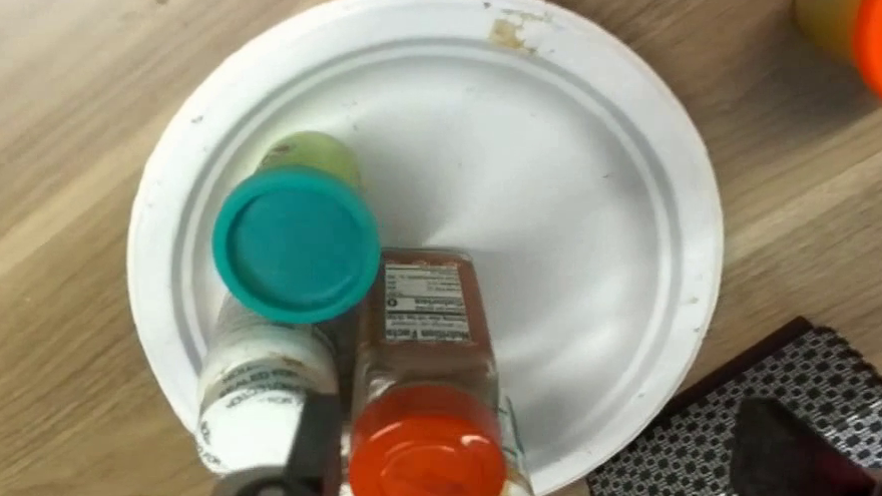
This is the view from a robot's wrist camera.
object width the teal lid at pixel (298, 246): 5.0 centimeters
